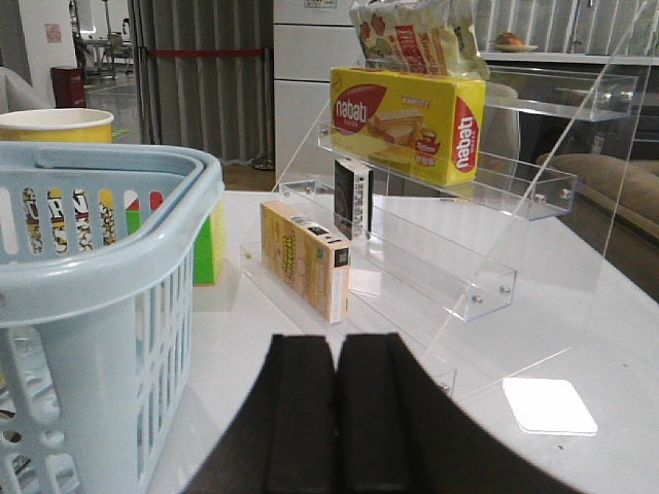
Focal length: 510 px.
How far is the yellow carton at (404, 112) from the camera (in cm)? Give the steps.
Actual size ~ 9.0 cm
Edges: (399, 169), (409, 73)
Apparent size = sqrt((409 - 399)**2 + (169 - 73)**2) = 97 px
Distance = focal length * actual size / apparent size = 510 * 9.0 / 97 = 47.3 cm
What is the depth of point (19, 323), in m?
0.187
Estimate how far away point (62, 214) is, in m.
0.394
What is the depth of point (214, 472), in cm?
7.0
